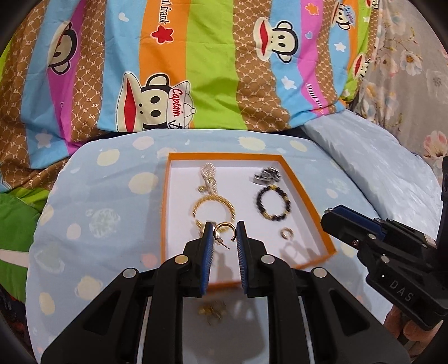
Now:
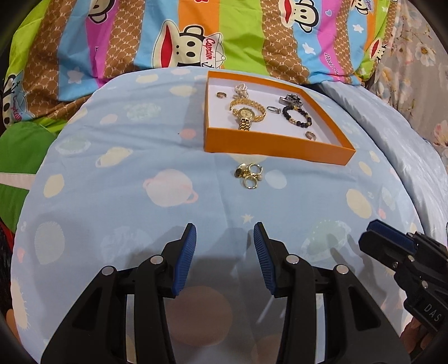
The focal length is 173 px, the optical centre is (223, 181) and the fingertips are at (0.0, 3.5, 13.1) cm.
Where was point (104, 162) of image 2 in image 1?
[82, 292]
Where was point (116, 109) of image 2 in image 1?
[79, 216]
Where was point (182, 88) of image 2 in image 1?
[143, 178]
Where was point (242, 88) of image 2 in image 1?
[209, 174]
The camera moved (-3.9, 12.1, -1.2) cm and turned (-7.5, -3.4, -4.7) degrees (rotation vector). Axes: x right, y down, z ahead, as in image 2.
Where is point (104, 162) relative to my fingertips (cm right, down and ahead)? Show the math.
In image 1: (82, 292)
Lens distortion: too large to triangulate
Depth ≈ 15.4 cm
Right of the camera ≈ -12.9 cm
Down from the camera ≈ -2.1 cm
Offset = (right, down, depth) − fingertips = (-12.9, -2.1, 15.4) − (0.0, 3.5, 13.1) = (-12.9, -5.6, 2.3) cm
Between the fingers? no
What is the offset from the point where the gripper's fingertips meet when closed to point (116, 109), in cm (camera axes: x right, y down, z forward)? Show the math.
In image 1: (79, 216)
Lens distortion: too large to triangulate
Depth ≈ 21.5 cm
Right of the camera ≈ -16.9 cm
Down from the camera ≈ -11.3 cm
Offset = (right, down, depth) − fingertips = (-16.9, -11.3, 21.5) − (0.0, 3.5, 13.1) = (-16.9, -14.8, 8.4) cm
Between the fingers? no
